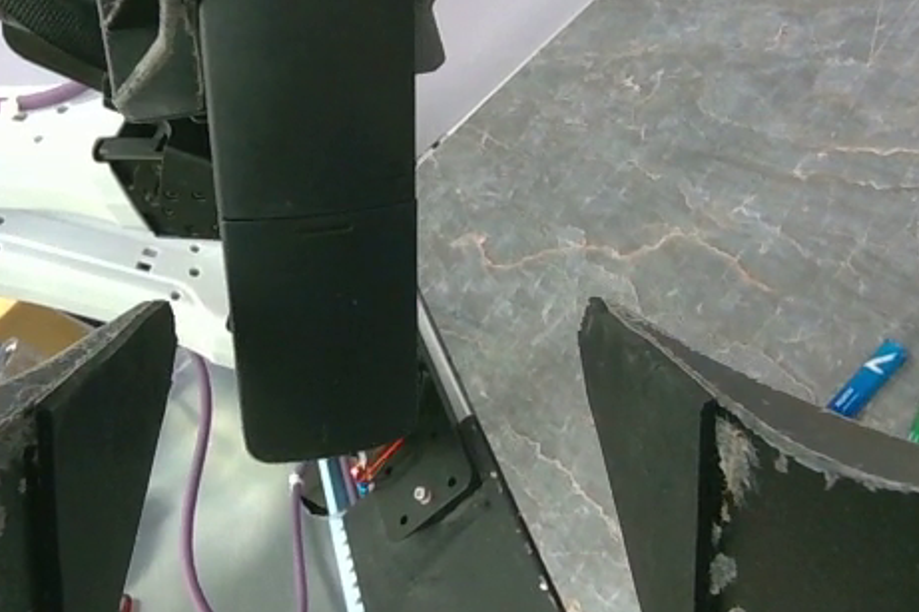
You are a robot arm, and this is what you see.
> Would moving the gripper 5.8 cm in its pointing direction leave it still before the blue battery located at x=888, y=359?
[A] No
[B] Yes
[B] Yes
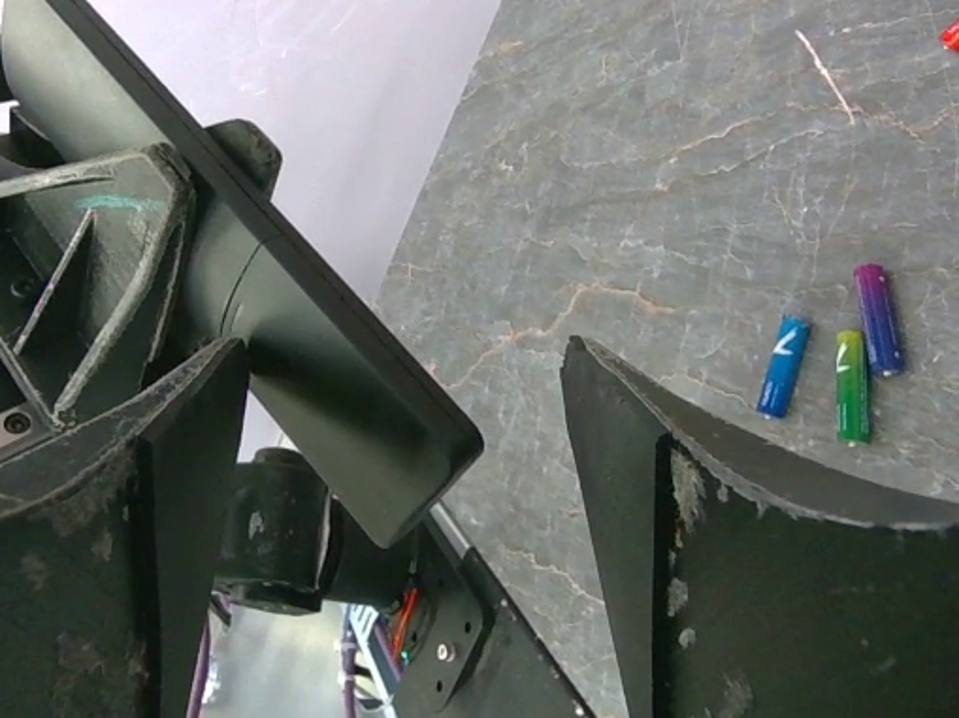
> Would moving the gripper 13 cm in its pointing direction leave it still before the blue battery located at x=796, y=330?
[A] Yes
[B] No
[B] No
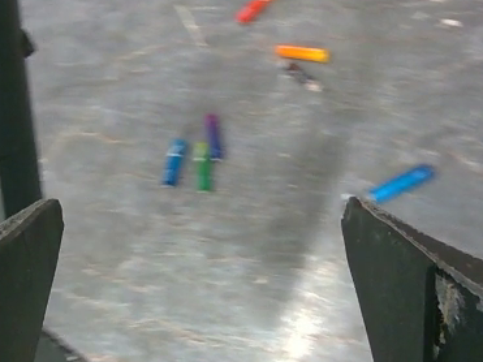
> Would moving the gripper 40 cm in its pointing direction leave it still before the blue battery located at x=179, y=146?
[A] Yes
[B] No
[B] No
